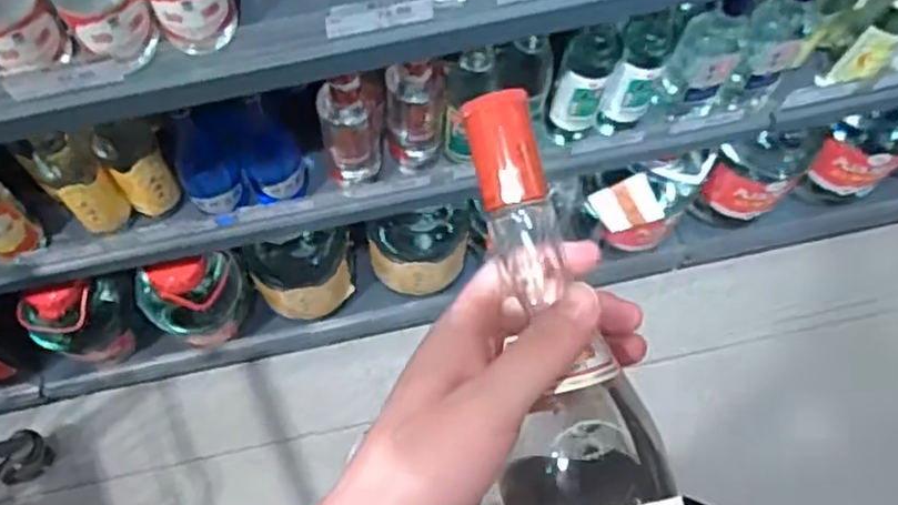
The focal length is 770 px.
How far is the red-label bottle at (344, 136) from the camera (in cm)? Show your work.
Edge pixels: (344, 74), (365, 183)
Physical size ≈ 13.2 cm
Apparent size = sqrt((365 - 344)^2 + (183 - 74)^2) = 111 px
Depth = focal length * physical size / apparent size = 770 * 13.2 / 111 = 91.6 cm
